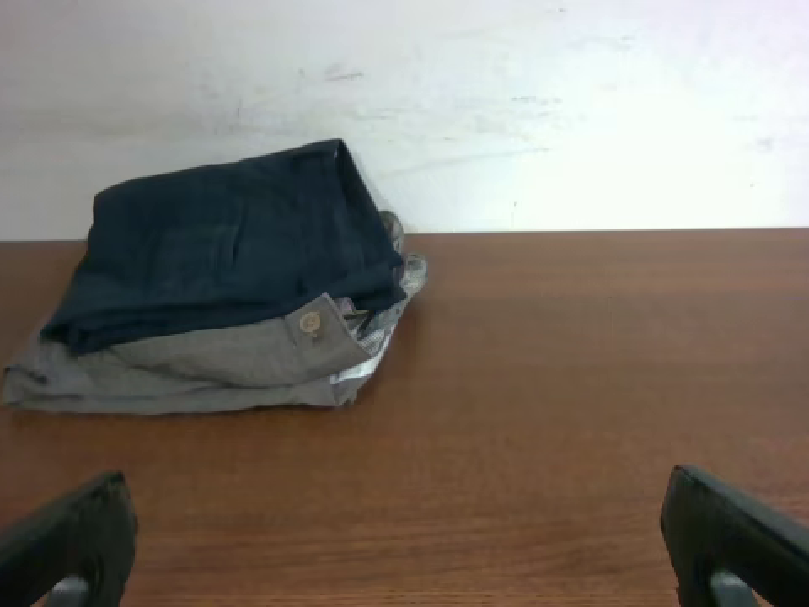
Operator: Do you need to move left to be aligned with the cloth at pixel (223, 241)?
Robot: yep
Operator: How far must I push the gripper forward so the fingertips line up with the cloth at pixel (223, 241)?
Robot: Approx. 0.345 m.
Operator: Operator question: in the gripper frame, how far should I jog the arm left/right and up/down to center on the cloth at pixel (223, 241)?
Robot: 0.145 m to the left, 0.076 m down.
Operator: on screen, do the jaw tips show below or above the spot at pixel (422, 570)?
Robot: Above.
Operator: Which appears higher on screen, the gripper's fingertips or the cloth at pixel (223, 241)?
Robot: The cloth at pixel (223, 241).
